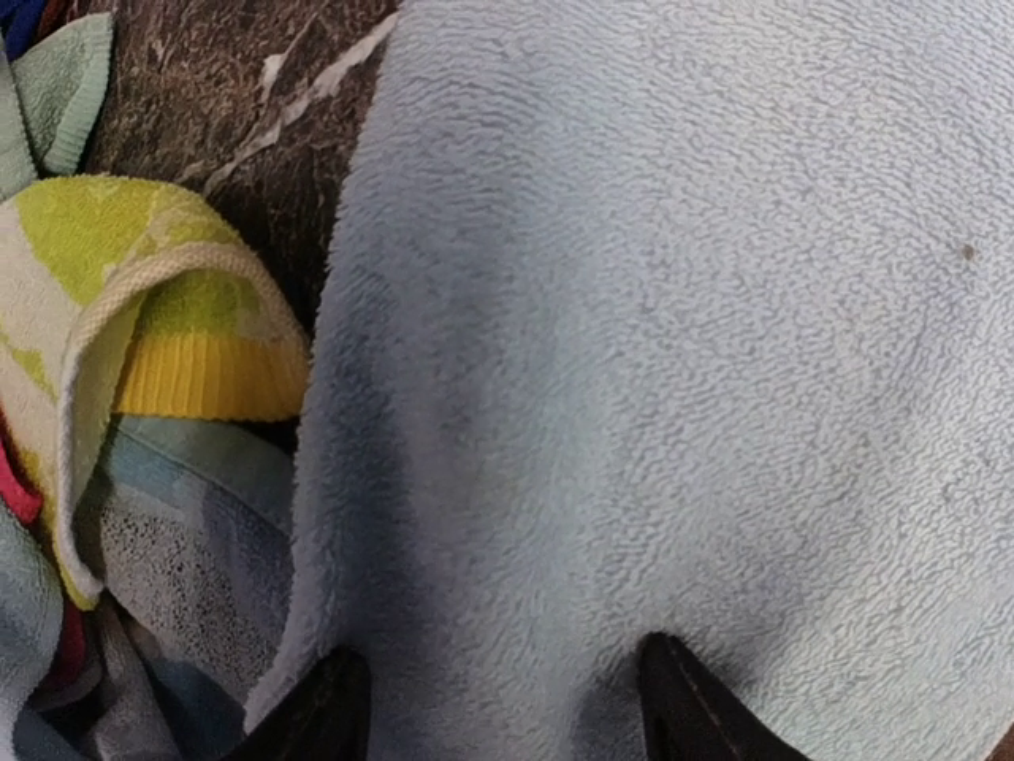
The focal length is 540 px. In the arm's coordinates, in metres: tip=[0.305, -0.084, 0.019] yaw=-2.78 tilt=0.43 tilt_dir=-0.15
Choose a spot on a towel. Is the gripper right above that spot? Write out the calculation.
Towel: pixel (663, 357)
Going straight down, the gripper lands at: (506, 670)
Offset right in the image ≈ 0.024 m
Offset up in the image ≈ 0.060 m
Image right, in the arm's axes = (cos(yaw), sin(yaw)) = (cos(-2.78), sin(-2.78)) = (-0.935, -0.354)
Image up, in the arm's axes = (-sin(yaw), cos(yaw)) = (0.354, -0.935)
Move = offset right · image right + offset up · image up = 0.024 · (-0.935, -0.354) + 0.060 · (0.354, -0.935) = (-0.001, -0.065) m
New position = tip + move = (0.305, -0.084) + (-0.001, -0.065) = (0.304, -0.149) m
Distance to move = √((-0.001)² + (-0.065)²) = 0.065 m
Lined up (within 0.02 m)? 0.065 ≥ 0.02, so no
